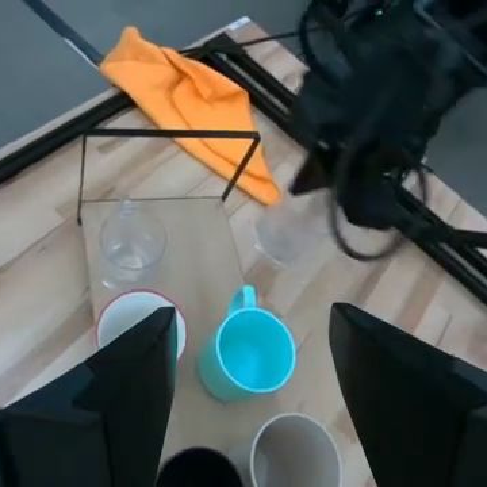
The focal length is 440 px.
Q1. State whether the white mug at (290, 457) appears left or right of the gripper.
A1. Right

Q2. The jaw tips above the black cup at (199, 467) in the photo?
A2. Yes

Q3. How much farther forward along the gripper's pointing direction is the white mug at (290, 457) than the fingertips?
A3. Approximately 241 mm

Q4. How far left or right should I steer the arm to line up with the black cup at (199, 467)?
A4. Left: 20 mm

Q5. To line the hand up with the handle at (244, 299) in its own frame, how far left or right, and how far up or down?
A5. Right: 25 mm / down: 162 mm

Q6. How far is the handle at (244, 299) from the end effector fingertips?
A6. Approximately 376 mm

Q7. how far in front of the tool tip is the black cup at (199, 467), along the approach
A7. Approximately 177 mm

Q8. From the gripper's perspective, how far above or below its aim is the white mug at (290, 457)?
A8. Down: 289 mm

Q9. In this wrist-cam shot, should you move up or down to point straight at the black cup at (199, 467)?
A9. Down

